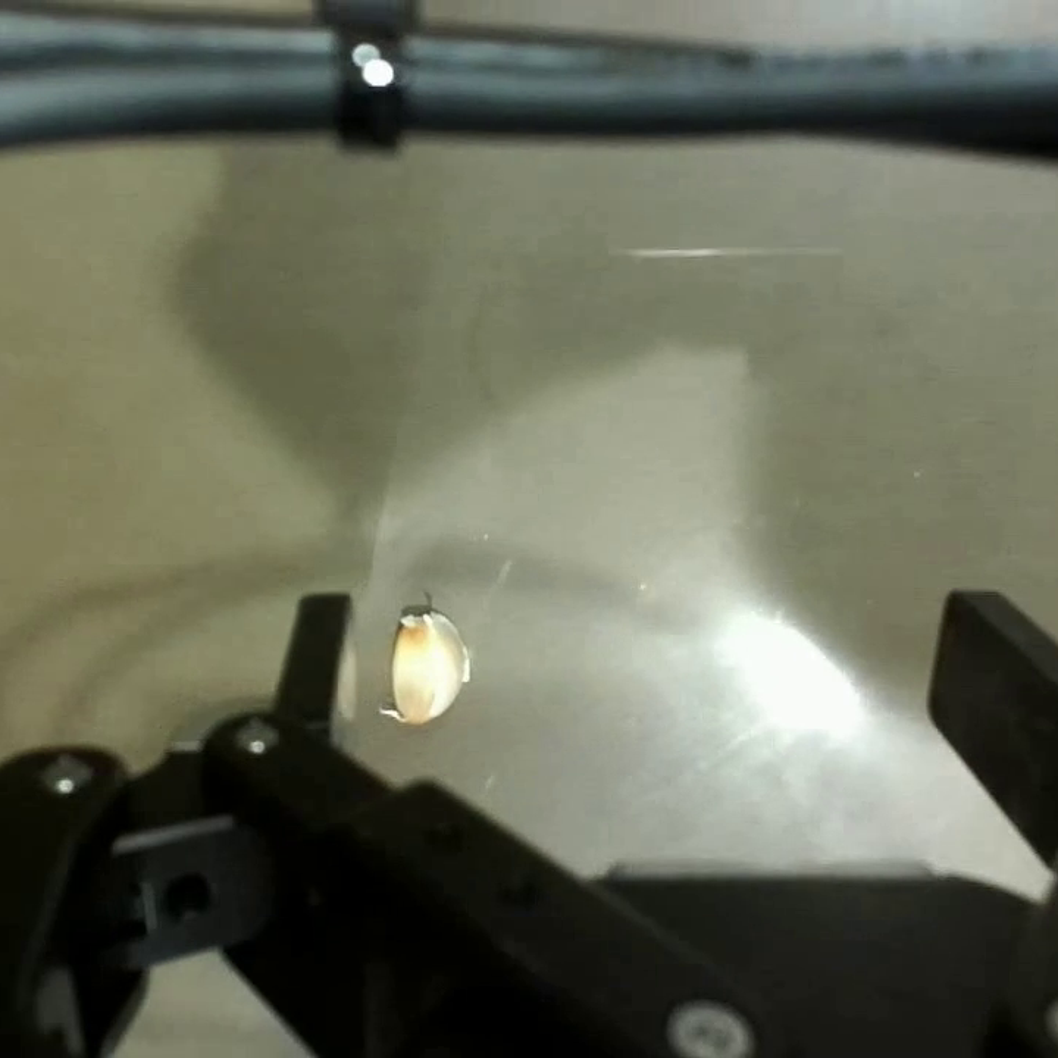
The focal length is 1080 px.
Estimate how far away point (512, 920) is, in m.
0.082
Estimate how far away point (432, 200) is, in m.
0.274
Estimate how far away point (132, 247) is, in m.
0.289
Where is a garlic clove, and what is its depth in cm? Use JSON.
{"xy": [429, 667], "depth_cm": 29.1}
